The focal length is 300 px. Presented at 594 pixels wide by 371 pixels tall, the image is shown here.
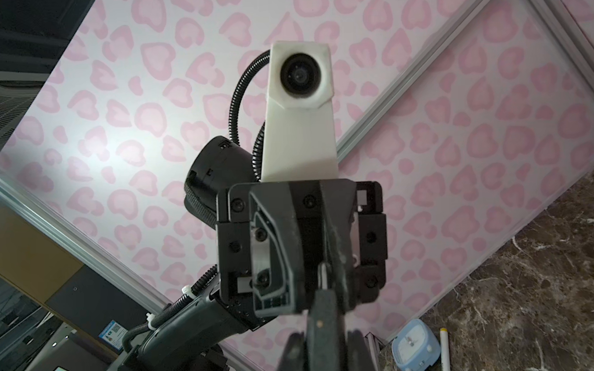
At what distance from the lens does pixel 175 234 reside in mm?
744

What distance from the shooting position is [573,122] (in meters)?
0.582

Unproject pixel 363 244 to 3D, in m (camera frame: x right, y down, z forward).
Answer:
(0.040, 0.033, 0.175)

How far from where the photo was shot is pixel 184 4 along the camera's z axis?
0.606 m

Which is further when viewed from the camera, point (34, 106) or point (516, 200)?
point (34, 106)

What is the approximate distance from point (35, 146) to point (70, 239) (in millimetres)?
208

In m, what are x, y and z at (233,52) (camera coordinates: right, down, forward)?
(-0.128, -0.259, 0.622)

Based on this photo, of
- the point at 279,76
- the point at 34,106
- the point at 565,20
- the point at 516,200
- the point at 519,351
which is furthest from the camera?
the point at 34,106

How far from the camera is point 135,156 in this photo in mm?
702

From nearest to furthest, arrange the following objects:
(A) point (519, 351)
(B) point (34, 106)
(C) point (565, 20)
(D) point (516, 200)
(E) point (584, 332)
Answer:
1. (E) point (584, 332)
2. (A) point (519, 351)
3. (C) point (565, 20)
4. (D) point (516, 200)
5. (B) point (34, 106)

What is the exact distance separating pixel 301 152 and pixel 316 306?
0.309 feet

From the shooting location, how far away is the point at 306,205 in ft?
0.552

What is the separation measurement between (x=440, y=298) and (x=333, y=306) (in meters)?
0.680

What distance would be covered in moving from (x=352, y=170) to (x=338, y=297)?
0.580m

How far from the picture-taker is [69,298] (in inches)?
33.16

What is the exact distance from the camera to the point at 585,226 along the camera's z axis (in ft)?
1.578

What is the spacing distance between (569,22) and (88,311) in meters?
1.276

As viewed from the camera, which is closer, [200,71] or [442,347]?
[442,347]

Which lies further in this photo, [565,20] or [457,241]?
[457,241]

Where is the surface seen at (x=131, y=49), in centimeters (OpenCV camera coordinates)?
(-33.9, -26.5, 64.0)

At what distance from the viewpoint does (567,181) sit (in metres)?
0.616

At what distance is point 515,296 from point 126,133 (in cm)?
85.0

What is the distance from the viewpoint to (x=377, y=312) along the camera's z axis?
0.756 meters
